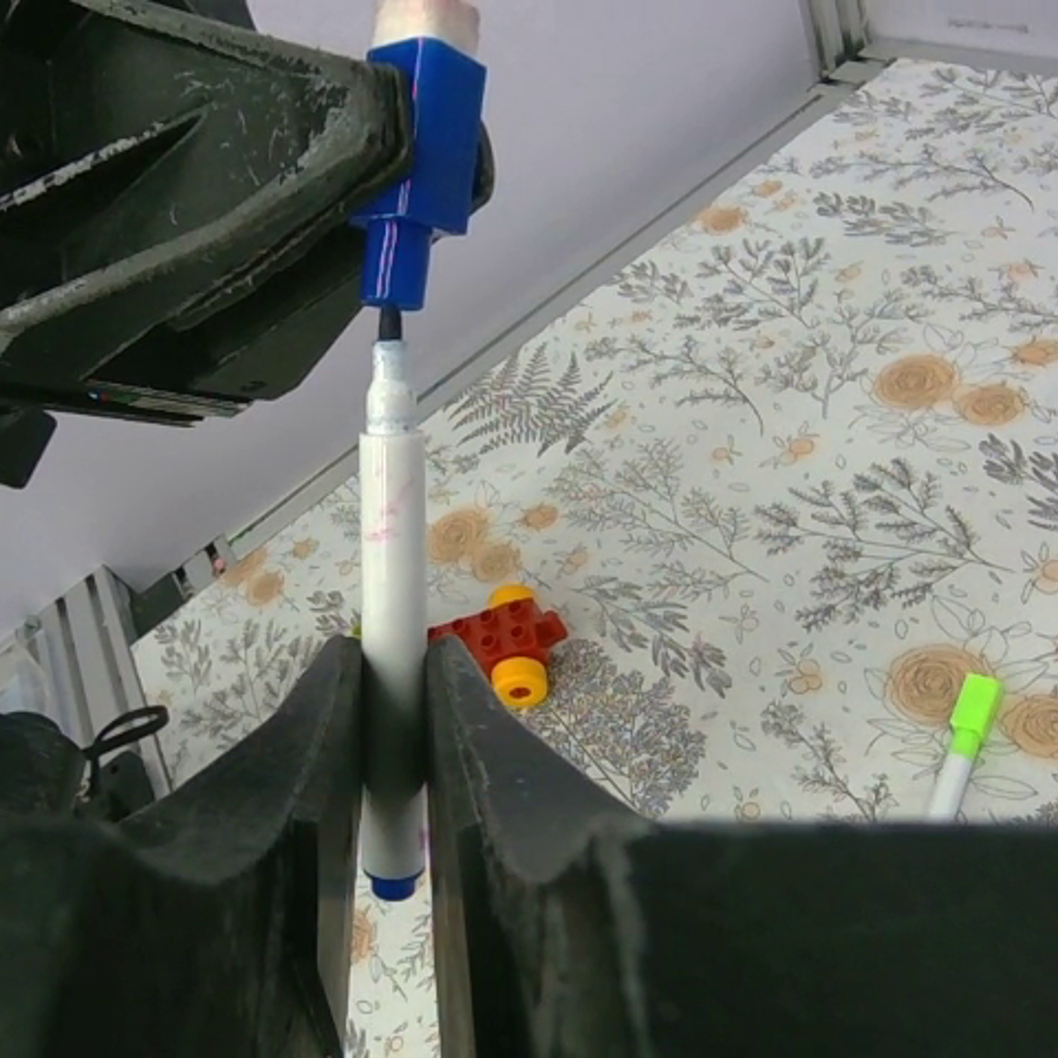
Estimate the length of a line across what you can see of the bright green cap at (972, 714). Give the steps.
Actual span: about 3.2 cm
Opposite edges: (959, 755), (985, 678)
Span in the image = sqrt((985 - 959)^2 + (755 - 678)^2) = 81 px
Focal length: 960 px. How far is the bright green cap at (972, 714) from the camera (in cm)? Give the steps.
Distance from the camera = focal length * actual span / span in the image = 960 * 3.2 / 81 = 37.9 cm
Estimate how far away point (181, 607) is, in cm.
67.9
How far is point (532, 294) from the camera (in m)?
0.793
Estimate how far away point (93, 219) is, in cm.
15.7
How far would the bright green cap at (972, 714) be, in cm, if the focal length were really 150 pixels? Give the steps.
Distance from the camera = focal length * actual span / span in the image = 150 * 3.2 / 81 = 5.9 cm
